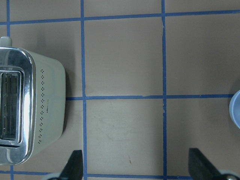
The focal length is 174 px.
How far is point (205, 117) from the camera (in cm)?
50.1
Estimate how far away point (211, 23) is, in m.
0.493
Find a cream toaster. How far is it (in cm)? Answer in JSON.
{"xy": [26, 116], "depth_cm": 36.1}
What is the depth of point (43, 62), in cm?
40.8
